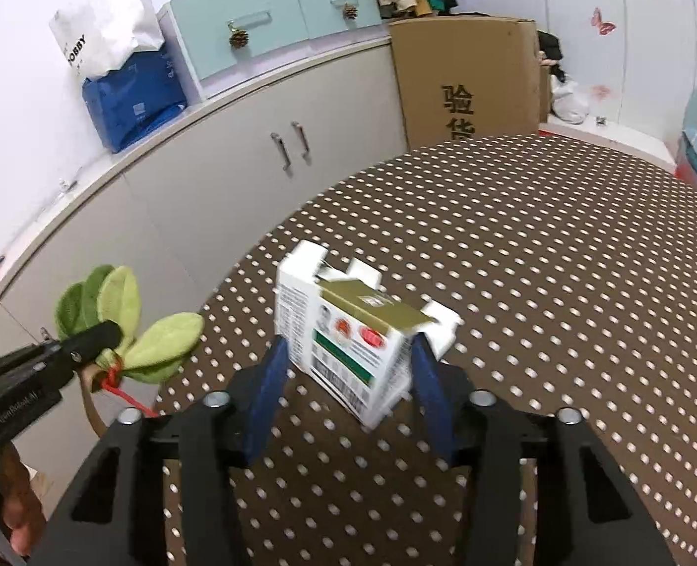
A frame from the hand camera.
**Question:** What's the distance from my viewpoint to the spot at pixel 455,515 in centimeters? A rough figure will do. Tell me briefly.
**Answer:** Depth: 9 cm.

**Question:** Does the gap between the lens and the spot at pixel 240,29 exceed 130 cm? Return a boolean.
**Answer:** false

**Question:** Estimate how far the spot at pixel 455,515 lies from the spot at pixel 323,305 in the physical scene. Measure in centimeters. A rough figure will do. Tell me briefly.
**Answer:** I'd say 10 cm.

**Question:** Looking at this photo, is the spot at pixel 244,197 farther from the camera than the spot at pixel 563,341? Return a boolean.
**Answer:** true

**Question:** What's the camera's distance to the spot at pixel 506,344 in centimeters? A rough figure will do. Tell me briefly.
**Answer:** About 13 cm from the camera.

